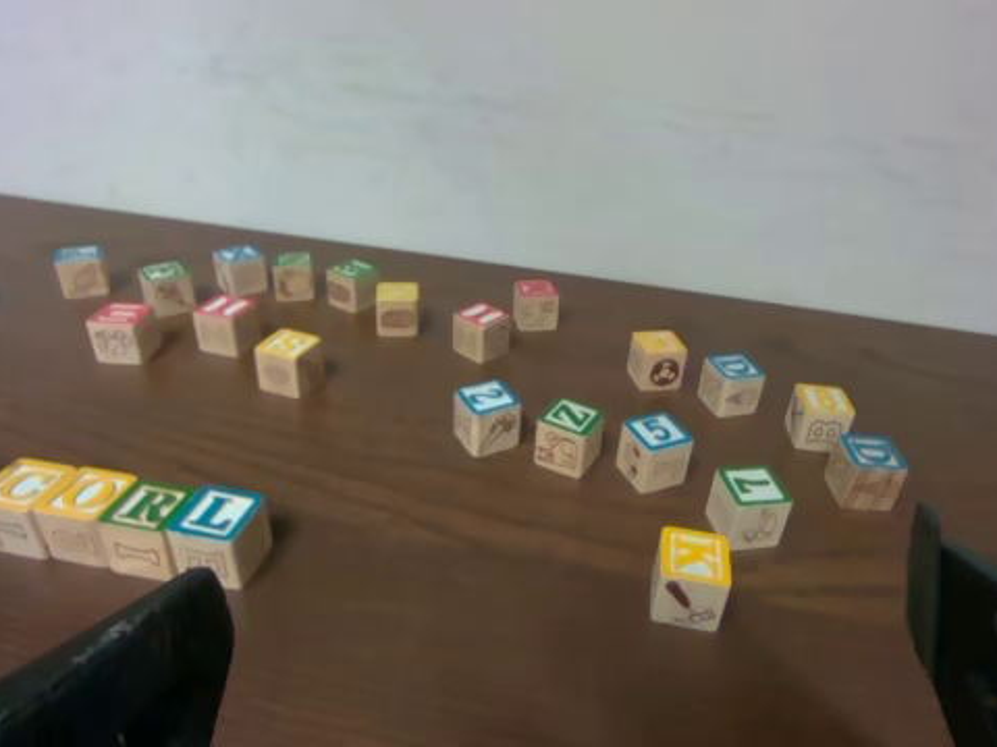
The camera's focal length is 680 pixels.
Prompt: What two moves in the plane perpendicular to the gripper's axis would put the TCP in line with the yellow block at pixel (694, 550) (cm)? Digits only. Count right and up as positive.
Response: [6.2, -12.6]

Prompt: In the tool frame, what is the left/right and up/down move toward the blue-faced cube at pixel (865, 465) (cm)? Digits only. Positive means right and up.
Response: [16.7, -12.6]

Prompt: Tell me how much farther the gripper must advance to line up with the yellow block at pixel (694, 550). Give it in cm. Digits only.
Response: 16.7

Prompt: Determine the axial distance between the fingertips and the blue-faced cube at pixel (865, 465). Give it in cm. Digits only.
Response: 23.8

